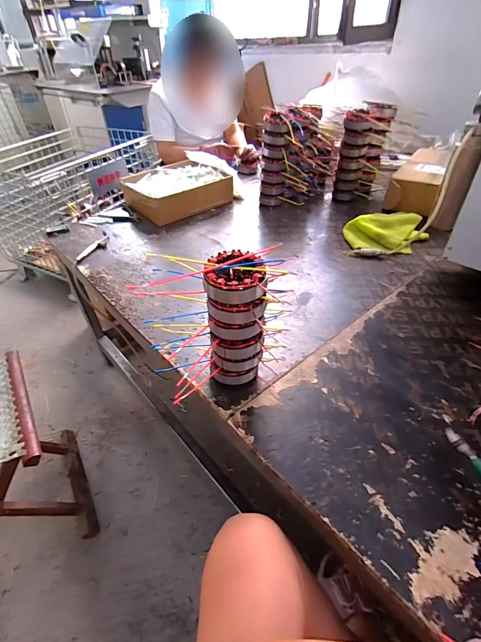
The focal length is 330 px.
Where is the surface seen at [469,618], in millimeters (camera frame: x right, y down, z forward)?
(238, 309, 346)

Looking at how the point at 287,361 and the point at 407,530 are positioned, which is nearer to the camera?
the point at 407,530

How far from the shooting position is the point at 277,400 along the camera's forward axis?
55.1 cm

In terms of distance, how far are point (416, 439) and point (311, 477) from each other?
0.574 ft

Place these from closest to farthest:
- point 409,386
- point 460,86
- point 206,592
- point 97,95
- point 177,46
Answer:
point 206,592
point 409,386
point 177,46
point 460,86
point 97,95

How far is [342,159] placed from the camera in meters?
1.08

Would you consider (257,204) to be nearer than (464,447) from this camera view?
No

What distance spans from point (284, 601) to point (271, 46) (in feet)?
9.10

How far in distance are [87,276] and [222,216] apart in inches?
18.82

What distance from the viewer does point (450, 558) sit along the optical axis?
38.8 cm

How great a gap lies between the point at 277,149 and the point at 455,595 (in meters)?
1.06

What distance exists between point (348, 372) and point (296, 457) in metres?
0.20

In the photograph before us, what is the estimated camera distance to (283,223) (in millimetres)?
1058

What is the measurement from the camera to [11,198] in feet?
4.97

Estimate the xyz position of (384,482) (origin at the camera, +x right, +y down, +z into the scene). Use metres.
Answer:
(0.197, 0.221, 0.455)

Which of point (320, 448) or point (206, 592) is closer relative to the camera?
point (206, 592)

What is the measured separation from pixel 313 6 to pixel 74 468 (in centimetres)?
272.6

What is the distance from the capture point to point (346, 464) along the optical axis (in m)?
0.47

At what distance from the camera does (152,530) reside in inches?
35.48

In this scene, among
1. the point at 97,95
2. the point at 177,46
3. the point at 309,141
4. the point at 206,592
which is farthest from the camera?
the point at 97,95

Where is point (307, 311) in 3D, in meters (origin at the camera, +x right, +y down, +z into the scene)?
(0.145, -0.020, 0.725)

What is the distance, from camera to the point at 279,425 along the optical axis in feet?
1.69

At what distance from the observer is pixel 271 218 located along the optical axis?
1.09 metres
